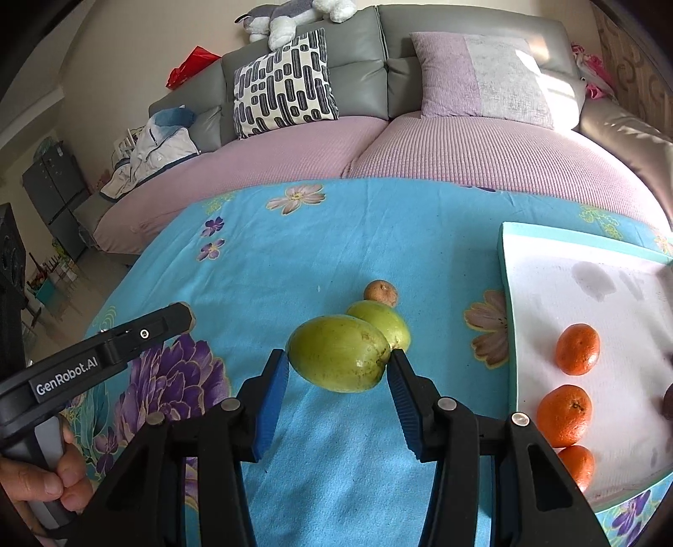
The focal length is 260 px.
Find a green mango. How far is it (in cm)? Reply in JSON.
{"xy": [339, 354], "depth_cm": 10.5}
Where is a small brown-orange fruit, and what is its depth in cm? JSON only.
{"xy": [381, 293], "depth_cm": 18.9}
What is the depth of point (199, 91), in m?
0.910
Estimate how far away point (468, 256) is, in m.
0.215
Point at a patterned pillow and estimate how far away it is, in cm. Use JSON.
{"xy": [284, 84], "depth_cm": 62.6}
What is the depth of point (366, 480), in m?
0.120
